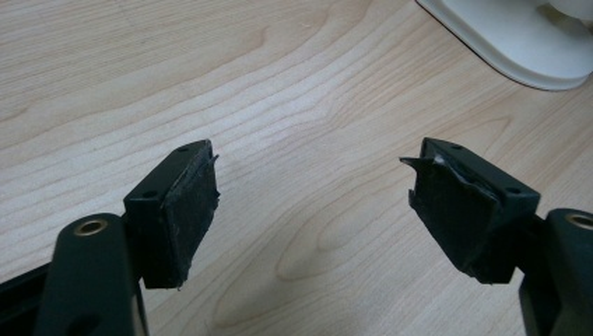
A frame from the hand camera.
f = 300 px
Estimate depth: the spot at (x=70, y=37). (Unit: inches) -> Around 6.7in
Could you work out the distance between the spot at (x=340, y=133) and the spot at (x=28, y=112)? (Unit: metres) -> Around 0.156m
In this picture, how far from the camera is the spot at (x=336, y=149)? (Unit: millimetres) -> Around 164mm
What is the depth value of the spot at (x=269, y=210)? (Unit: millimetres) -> Around 143mm
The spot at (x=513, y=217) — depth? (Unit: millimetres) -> Around 70mm
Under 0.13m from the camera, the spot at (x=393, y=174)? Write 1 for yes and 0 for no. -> 0
